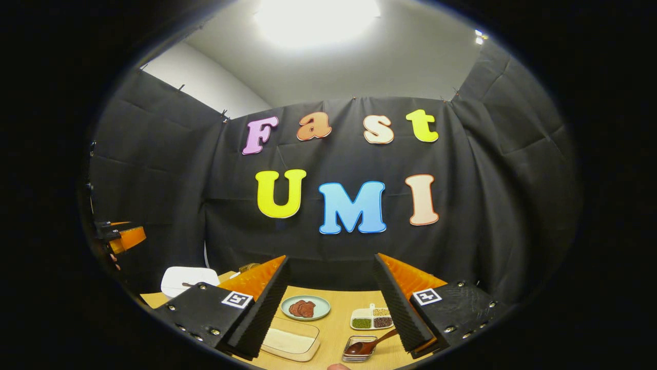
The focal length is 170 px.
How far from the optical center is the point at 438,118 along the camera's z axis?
897 mm

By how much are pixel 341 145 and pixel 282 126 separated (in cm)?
46.6

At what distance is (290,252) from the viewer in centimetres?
84.1

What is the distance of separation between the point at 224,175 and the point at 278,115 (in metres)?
0.620

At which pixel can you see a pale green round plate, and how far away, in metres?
[305,307], 0.496 metres

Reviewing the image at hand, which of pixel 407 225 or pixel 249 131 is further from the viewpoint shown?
pixel 249 131

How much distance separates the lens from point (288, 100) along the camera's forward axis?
2.387 m

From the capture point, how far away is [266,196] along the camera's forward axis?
3.050 feet

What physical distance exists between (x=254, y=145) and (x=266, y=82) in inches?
76.29

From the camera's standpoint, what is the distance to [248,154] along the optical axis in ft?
3.288

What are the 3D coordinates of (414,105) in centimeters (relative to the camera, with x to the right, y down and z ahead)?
(63.5, -70.0, 97.9)

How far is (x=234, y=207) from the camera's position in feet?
3.002

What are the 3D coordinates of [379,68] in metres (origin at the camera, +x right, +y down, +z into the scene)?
(0.632, -1.743, 1.516)

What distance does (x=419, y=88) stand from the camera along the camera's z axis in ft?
5.291

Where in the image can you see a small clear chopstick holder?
(360,358)

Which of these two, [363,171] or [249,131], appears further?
[249,131]

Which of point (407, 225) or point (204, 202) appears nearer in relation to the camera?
point (407, 225)

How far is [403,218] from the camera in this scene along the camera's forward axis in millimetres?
775

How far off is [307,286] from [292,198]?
0.586 meters
